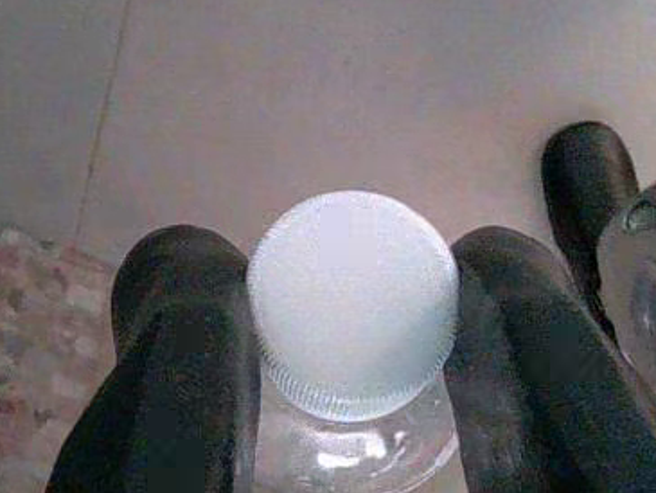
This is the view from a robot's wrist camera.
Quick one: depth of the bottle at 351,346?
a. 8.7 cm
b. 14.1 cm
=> a.
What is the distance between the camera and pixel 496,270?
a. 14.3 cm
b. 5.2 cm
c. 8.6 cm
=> c.
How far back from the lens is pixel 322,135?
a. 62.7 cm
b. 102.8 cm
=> a.
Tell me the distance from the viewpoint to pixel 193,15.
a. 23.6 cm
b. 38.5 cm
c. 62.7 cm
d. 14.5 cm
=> c.
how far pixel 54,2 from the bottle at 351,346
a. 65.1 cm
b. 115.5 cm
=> a.
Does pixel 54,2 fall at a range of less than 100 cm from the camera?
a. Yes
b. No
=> a.
